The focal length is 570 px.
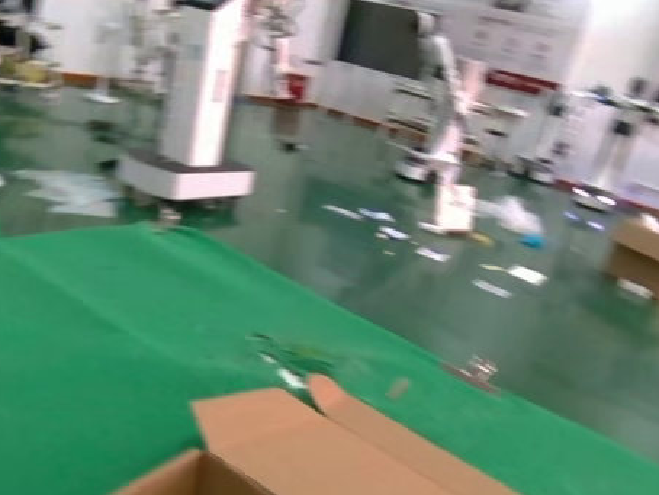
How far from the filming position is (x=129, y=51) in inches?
224.82

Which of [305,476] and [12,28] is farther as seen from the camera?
[12,28]

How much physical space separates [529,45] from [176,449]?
642.9 centimetres

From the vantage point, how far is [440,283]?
3243 mm

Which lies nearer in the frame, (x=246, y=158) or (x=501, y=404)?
(x=501, y=404)

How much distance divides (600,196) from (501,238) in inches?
81.58

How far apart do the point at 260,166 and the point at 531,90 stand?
3.142 meters

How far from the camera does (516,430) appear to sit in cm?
59.6

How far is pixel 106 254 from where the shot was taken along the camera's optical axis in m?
0.766

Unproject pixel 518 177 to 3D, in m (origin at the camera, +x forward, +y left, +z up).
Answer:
(6.203, -2.035, 0.744)

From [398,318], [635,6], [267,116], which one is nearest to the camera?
[398,318]

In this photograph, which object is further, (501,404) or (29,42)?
(29,42)

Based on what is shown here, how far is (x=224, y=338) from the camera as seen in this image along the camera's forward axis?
24.78 inches

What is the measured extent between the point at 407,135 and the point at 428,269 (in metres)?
3.386

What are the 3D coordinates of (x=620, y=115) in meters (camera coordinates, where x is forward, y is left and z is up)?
(5.704, -2.865, 1.297)

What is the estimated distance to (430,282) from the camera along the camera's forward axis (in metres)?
3.229

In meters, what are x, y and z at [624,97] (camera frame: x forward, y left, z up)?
(5.654, -2.878, 1.454)

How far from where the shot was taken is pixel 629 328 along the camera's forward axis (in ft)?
10.783

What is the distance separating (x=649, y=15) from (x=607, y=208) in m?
1.860

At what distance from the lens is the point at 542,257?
4119mm

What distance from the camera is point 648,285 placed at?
3.741 metres

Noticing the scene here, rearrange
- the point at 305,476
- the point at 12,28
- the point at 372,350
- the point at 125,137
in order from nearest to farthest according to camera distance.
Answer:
the point at 305,476, the point at 372,350, the point at 125,137, the point at 12,28

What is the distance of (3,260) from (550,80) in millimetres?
6176
